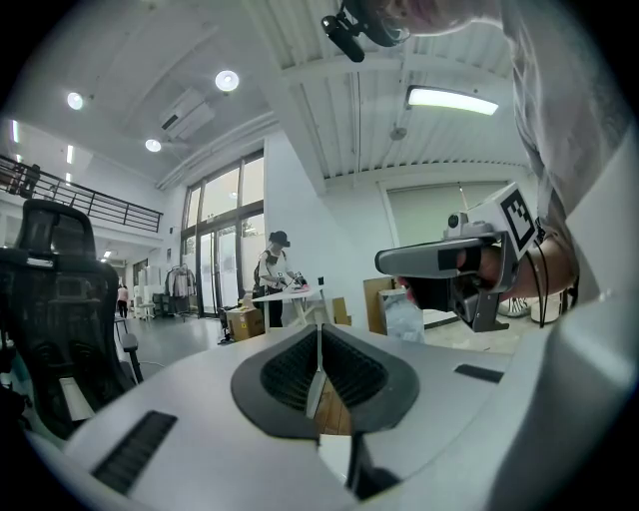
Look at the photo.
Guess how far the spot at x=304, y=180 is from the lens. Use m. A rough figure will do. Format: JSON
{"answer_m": 2.9}
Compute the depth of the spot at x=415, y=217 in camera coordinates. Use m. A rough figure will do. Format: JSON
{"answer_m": 2.5}
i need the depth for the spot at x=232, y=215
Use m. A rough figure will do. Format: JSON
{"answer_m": 3.5}
